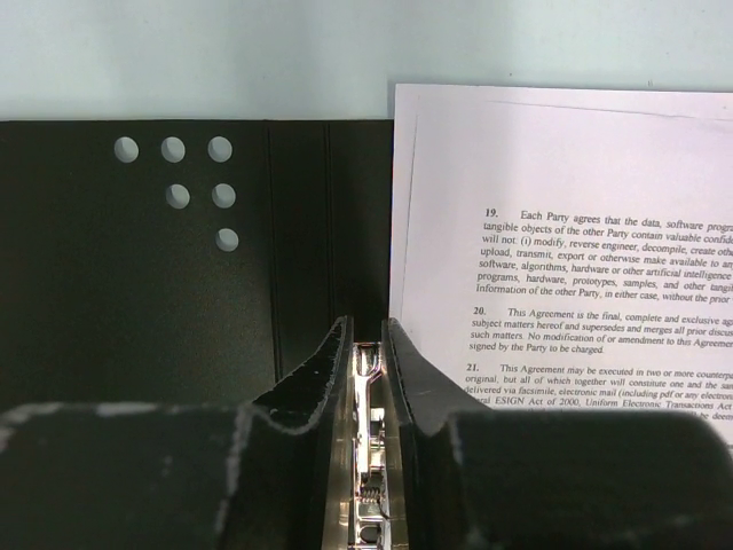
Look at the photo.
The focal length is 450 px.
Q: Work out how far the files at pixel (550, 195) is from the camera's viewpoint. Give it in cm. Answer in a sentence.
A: From where the picture was taken, the files at pixel (550, 195) is about 15.3 centimeters away.
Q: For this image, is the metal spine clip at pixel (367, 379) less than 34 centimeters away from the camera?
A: yes
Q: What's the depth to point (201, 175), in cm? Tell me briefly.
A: Point (201, 175) is at a depth of 14.9 centimeters.
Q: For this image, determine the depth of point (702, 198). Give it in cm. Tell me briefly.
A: Point (702, 198) sits 15.4 centimeters from the camera.
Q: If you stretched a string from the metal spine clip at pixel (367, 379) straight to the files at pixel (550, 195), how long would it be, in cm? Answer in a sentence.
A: The distance from the metal spine clip at pixel (367, 379) to the files at pixel (550, 195) is 9.1 centimeters.
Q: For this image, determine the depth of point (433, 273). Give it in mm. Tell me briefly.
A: The range from the camera to point (433, 273) is 157 millimeters.
